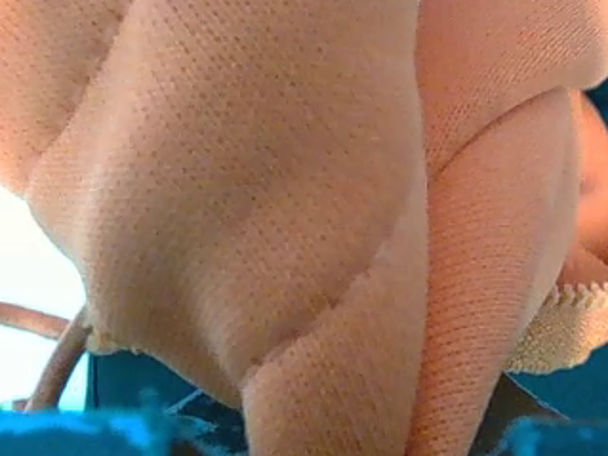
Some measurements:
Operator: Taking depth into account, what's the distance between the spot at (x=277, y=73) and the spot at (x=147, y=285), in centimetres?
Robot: 2.8 cm
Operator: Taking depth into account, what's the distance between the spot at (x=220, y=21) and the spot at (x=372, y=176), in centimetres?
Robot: 2.3 cm
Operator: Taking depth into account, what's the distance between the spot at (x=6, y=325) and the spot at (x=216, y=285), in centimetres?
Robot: 34.1 cm
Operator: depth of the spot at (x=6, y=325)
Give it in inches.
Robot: 15.4 in
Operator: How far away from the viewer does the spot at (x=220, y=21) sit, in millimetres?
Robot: 81 mm
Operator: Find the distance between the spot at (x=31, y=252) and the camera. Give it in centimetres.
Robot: 38.6 cm
